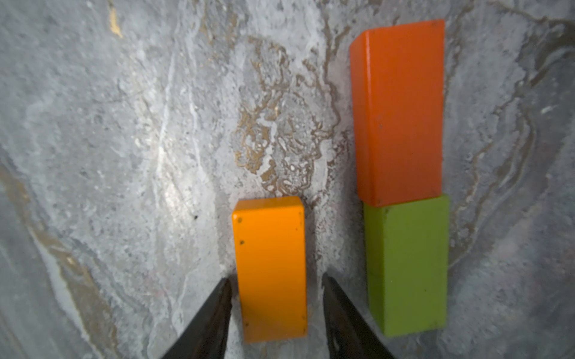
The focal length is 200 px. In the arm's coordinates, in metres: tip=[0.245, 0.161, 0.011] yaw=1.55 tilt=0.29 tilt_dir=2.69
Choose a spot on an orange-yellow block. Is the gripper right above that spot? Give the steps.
Orange-yellow block: pixel (270, 267)
Where the gripper would land: (279, 290)
Offset right in the image ~ -0.005 m
Offset up in the image ~ 0.019 m
Image right, in the arm's axes = (cos(yaw), sin(yaw)) = (cos(1.55), sin(1.55)) = (0.021, 1.000)
Image up, in the arm's axes = (-sin(yaw), cos(yaw)) = (-1.000, 0.021)
Move = offset right * image right + offset up * image up = -0.005 * (0.021, 1.000) + 0.019 * (-1.000, 0.021) = (-0.019, -0.005) m
New position = tip + move = (0.245, 0.161) + (-0.019, -0.005) = (0.226, 0.156) m
Distance to move = sqrt((-0.019)**2 + (-0.005)**2) = 0.01965 m
Lined up (within 0.02 m)? 0.01965 < 0.02, so yes
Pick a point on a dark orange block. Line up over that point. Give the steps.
Dark orange block: pixel (399, 112)
Where the gripper would land: (279, 290)
Offset right in the image ~ 0.042 m
Offset up in the image ~ 0.075 m
Image right, in the arm's axes = (cos(yaw), sin(yaw)) = (cos(1.55), sin(1.55)) = (0.021, 1.000)
Image up, in the arm's axes = (-sin(yaw), cos(yaw)) = (-1.000, 0.021)
Move = offset right * image right + offset up * image up = 0.042 * (0.021, 1.000) + 0.075 * (-1.000, 0.021) = (-0.074, 0.044) m
New position = tip + move = (0.245, 0.161) + (-0.074, 0.044) = (0.171, 0.205) m
Distance to move = sqrt((-0.074)**2 + 0.044**2) = 0.086 m
Lined up already (within 0.02 m)? 0.086 >= 0.02, so no
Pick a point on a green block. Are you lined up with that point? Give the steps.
Green block: pixel (407, 264)
Where the gripper would land: (279, 290)
Offset right in the image ~ 0.053 m
Offset up in the image ~ 0.017 m
Image right, in the arm's axes = (cos(yaw), sin(yaw)) = (cos(1.55), sin(1.55)) = (0.021, 1.000)
Image up, in the arm's axes = (-sin(yaw), cos(yaw)) = (-1.000, 0.021)
Move = offset right * image right + offset up * image up = 0.053 * (0.021, 1.000) + 0.017 * (-1.000, 0.021) = (-0.016, 0.053) m
New position = tip + move = (0.245, 0.161) + (-0.016, 0.053) = (0.229, 0.214) m
Distance to move = sqrt((-0.016)**2 + 0.053**2) = 0.055 m
Lined up (within 0.02 m)? 0.055 >= 0.02, so no
